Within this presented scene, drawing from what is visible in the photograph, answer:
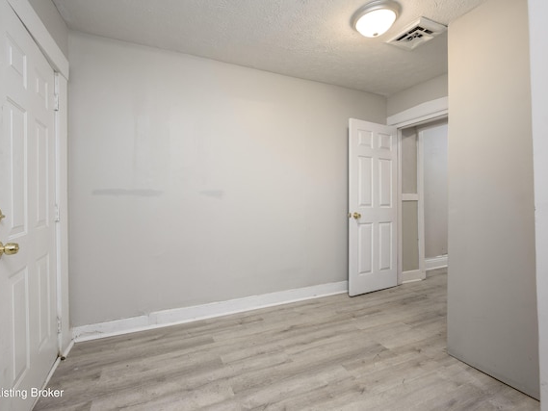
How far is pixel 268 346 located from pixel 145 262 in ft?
4.21

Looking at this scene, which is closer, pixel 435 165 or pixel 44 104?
pixel 44 104

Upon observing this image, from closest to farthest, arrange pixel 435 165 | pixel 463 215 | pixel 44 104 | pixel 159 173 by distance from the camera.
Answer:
1. pixel 44 104
2. pixel 463 215
3. pixel 159 173
4. pixel 435 165

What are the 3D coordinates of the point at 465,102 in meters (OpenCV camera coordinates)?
(1.37, -0.74, 1.86)

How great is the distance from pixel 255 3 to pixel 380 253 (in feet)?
9.68

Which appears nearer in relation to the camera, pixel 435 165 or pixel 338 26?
pixel 338 26

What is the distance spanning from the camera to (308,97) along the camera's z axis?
300 cm

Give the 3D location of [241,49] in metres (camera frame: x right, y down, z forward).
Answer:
(-0.31, -1.46, 2.34)

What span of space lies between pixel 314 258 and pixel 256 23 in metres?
2.42

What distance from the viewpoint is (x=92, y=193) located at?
2051 mm

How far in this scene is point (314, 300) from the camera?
9.55 feet

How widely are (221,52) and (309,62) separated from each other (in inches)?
35.1

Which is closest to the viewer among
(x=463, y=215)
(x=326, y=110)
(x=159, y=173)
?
(x=463, y=215)

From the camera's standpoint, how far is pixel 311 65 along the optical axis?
8.79 feet

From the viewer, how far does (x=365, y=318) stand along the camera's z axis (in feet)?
8.20

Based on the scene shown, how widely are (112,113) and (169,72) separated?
2.11ft

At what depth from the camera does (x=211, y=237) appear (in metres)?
2.49

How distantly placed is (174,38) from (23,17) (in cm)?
109

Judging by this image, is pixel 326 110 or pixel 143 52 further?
pixel 326 110

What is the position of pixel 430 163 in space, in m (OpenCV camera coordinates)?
(2.71, -0.73, 4.47)

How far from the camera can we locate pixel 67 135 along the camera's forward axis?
1.94 meters

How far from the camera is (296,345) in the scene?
2.01 metres

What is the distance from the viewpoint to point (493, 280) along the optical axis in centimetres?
172
